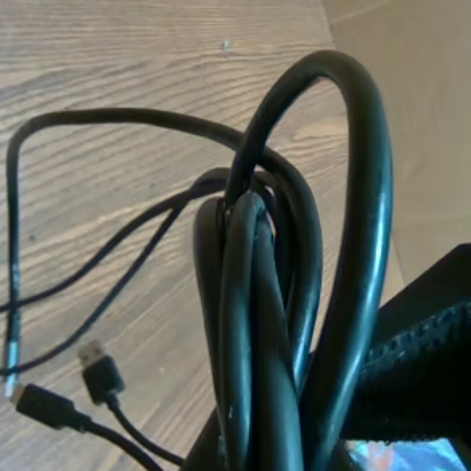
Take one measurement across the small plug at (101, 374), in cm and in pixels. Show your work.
True span ≈ 4.9 cm
Endpoints: (88, 342), (112, 402)
Span in pixels = √((112 − 88)² + (402 − 342)²) = 65 px
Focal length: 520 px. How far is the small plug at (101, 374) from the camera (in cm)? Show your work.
Depth = focal length × true span ÷ span in pixels = 520 × 4.9 ÷ 65 = 39.2 cm
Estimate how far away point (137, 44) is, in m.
0.493
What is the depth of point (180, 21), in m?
0.553
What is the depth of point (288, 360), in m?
0.077
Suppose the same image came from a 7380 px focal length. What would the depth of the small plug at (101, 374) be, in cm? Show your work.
Depth = focal length × true span ÷ span in pixels = 7380 × 4.9 ÷ 65 = 556.3 cm
